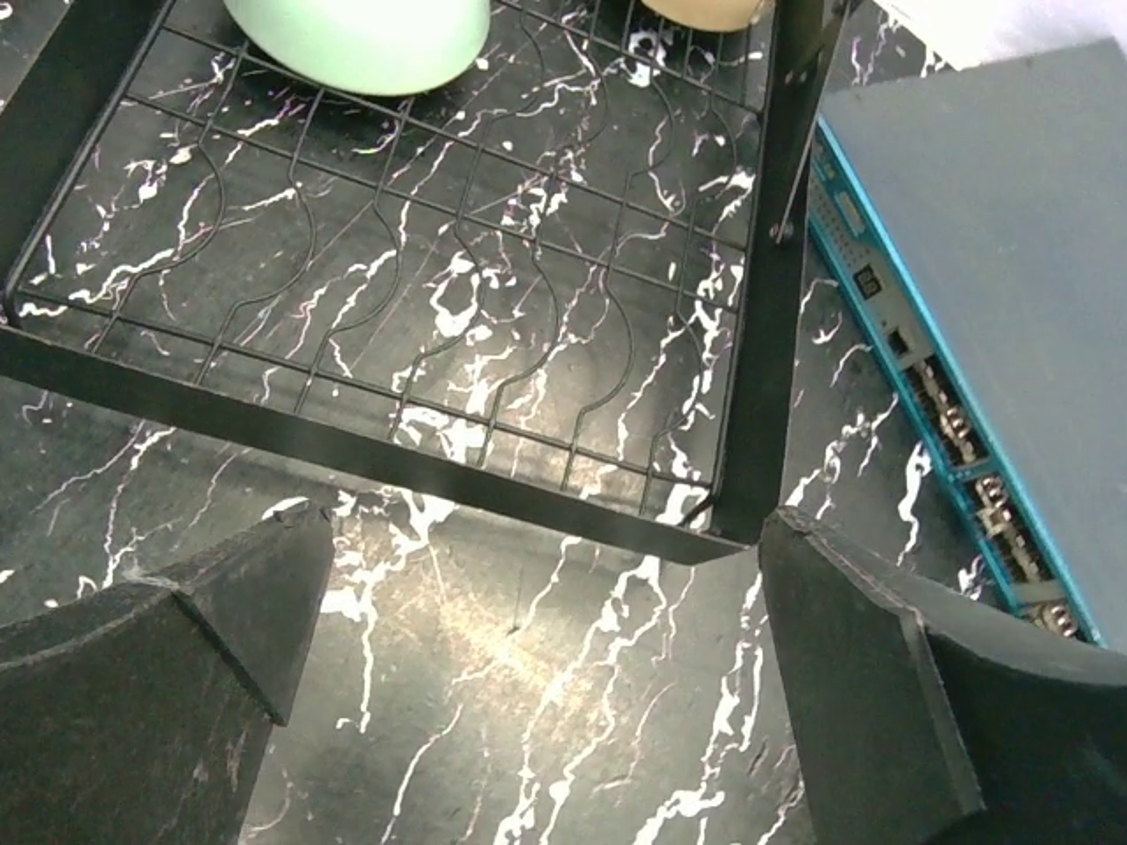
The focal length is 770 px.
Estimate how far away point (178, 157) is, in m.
0.320
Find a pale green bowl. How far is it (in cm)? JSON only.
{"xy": [379, 48], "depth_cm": 31.2}
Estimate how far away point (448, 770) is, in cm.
28.5
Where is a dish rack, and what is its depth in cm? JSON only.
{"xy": [427, 291], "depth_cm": 34.0}
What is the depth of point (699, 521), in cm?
34.9
